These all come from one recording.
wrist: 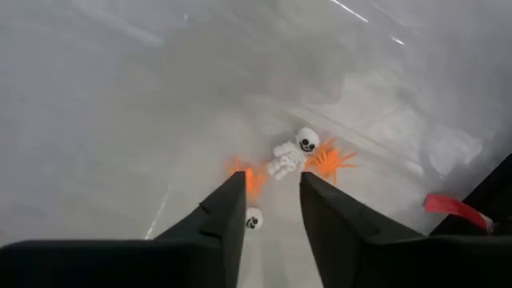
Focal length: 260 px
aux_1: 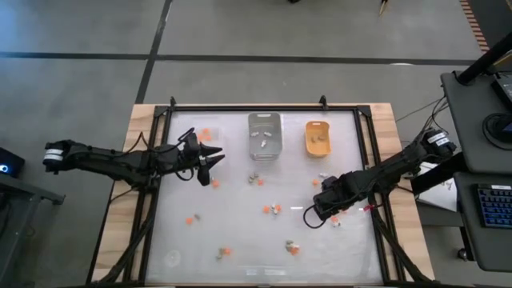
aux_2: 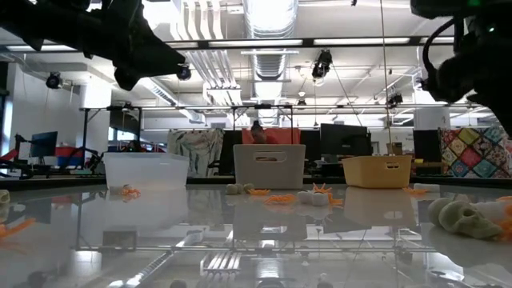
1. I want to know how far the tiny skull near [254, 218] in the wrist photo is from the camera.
Somewhere near 0.169 metres.
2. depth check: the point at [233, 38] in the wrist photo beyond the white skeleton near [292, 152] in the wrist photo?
No.
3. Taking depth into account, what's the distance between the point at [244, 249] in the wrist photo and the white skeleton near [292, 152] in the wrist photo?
~0.086 metres
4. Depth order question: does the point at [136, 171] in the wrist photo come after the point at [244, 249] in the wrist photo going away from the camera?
No.
